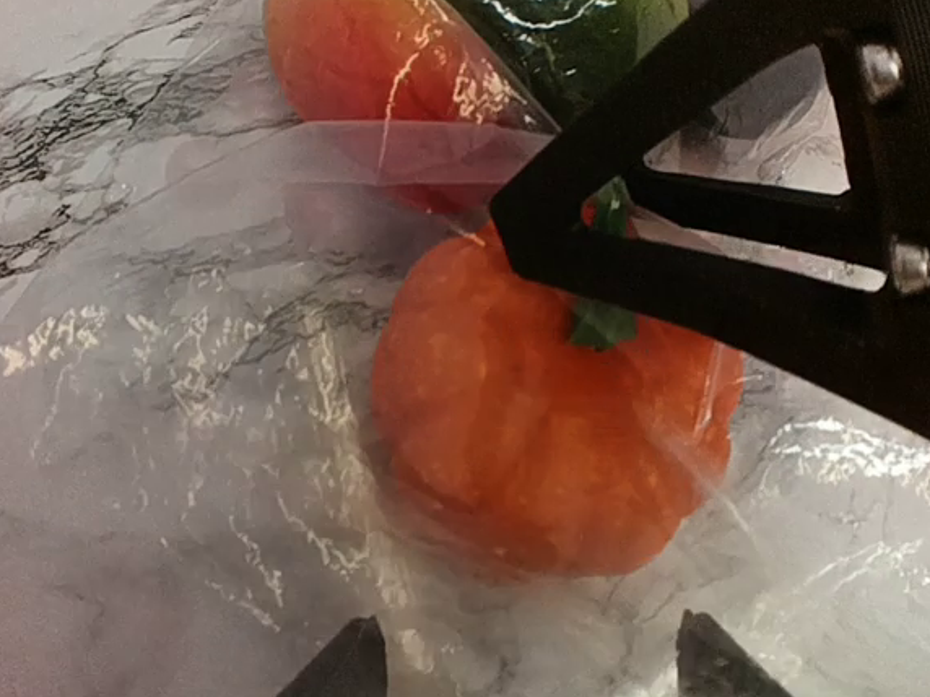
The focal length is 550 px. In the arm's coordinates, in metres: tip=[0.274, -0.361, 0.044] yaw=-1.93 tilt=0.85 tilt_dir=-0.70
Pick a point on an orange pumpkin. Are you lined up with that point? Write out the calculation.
Orange pumpkin: at (560, 455)
Spot straight below the gripper: (480, 626)
Error right in the picture ≈ 0.002 m
Error up in the picture ≈ 0.035 m
Picture right, in the arm's axes = (cos(yaw), sin(yaw)) = (cos(-1.93), sin(-1.93)) = (-0.352, -0.936)
Picture up, in the arm's axes = (-sin(yaw), cos(yaw)) = (0.936, -0.352)
Move = error right · picture right + error up · picture up = 0.002 · (-0.352, -0.936) + 0.035 · (0.936, -0.352) = (0.032, -0.014) m
New position = tip + move = (0.274, -0.361) + (0.032, -0.014) = (0.306, -0.375) m
Distance to move = √(0.032² + (-0.014)²) = 0.035 m
Lined up (within 0.02 m)? 0.035 ≥ 0.02, so no
